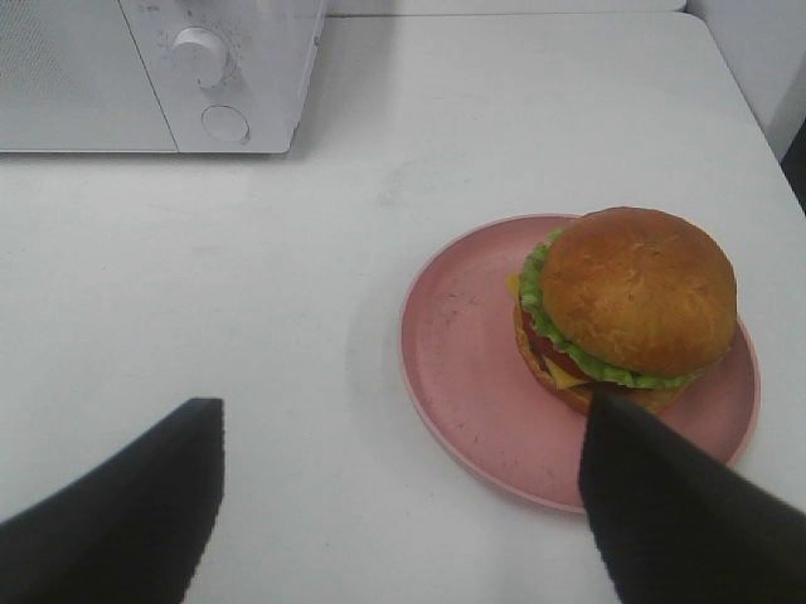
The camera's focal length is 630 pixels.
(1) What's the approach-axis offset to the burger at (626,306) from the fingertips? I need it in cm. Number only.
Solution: 18.2
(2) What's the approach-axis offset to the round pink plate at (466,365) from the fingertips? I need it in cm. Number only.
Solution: 24.4
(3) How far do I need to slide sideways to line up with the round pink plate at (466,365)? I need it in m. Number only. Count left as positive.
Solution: -0.045
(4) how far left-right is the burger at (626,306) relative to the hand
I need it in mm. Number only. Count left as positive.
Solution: -114
